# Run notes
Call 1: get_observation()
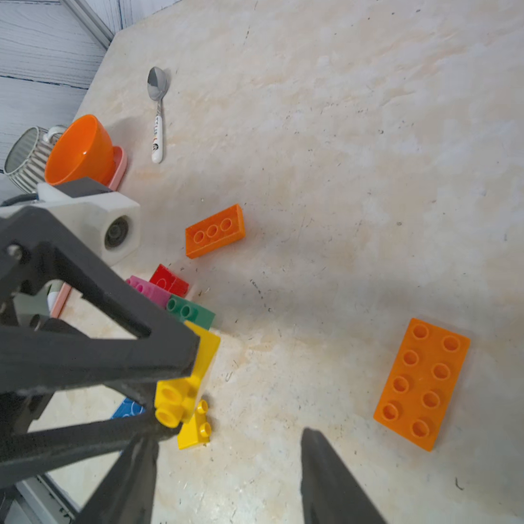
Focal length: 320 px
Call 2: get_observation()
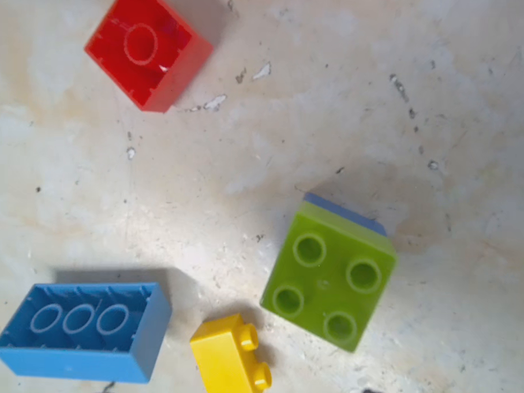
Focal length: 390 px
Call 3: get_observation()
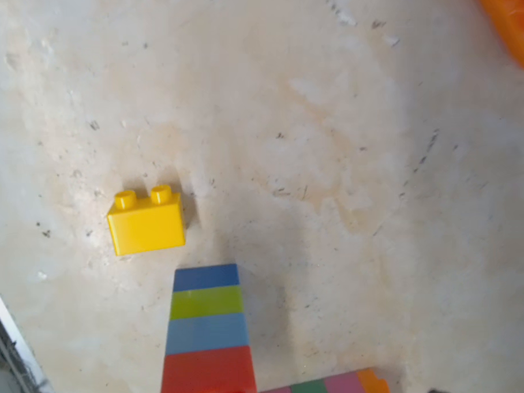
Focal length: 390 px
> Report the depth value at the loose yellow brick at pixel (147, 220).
16.9 cm
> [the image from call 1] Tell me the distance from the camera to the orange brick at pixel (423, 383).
18.2 cm
